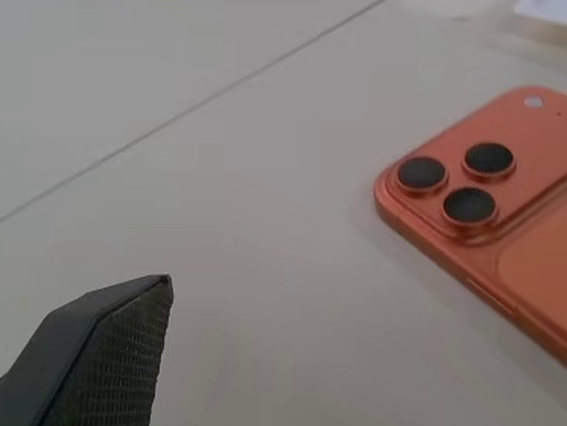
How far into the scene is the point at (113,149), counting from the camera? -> Around 0.24 meters
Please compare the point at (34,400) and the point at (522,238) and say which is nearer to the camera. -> The point at (34,400)
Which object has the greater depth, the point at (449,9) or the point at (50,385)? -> The point at (449,9)
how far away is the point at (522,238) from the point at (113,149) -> Around 0.16 meters
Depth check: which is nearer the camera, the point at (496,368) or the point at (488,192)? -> The point at (496,368)
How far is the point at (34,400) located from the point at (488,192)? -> Around 0.14 meters
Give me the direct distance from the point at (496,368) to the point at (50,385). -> Around 0.11 meters
